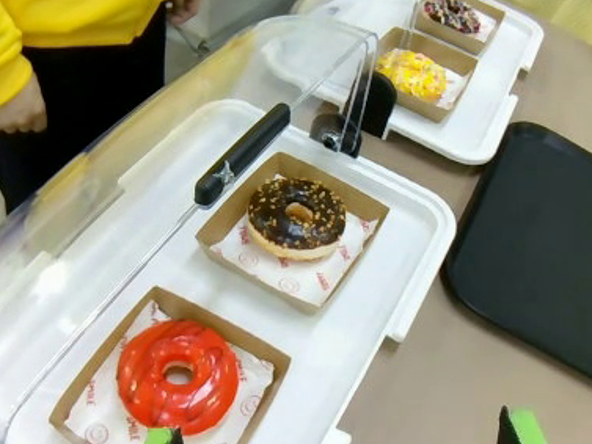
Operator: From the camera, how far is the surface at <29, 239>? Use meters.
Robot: 0.292 m
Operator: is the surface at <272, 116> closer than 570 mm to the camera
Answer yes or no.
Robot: yes
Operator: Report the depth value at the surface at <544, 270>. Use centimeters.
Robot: 57.0 cm
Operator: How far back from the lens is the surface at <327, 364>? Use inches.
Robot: 18.1 in
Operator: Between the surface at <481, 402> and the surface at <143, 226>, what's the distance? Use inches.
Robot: 12.9 in
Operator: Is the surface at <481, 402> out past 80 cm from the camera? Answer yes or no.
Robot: no
